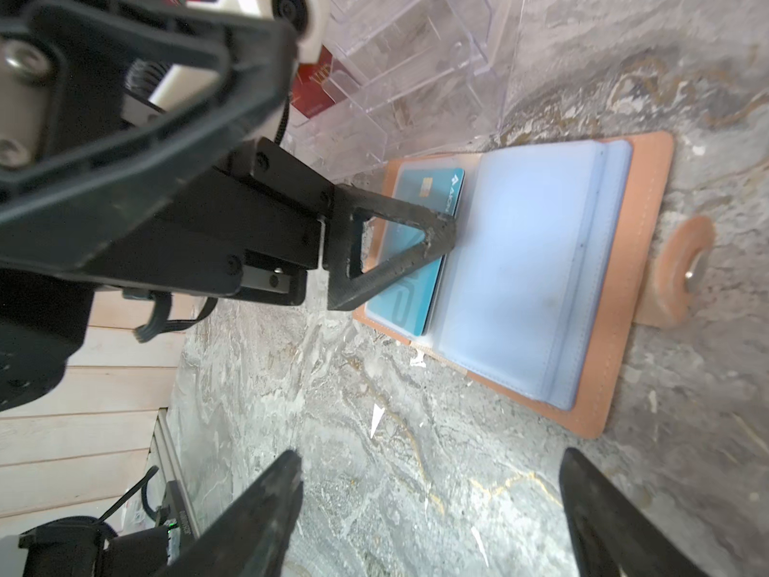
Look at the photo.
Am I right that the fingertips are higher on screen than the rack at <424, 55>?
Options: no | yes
no
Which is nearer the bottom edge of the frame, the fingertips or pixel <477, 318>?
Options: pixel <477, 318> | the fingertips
the fingertips
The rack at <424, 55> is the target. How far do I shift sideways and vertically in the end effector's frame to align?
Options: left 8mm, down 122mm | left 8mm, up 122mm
left 8mm, up 122mm
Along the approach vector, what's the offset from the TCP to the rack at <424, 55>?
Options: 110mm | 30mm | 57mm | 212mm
212mm
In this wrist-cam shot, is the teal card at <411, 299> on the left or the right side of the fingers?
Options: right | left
left
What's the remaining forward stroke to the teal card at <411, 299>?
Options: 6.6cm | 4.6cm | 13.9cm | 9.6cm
9.6cm
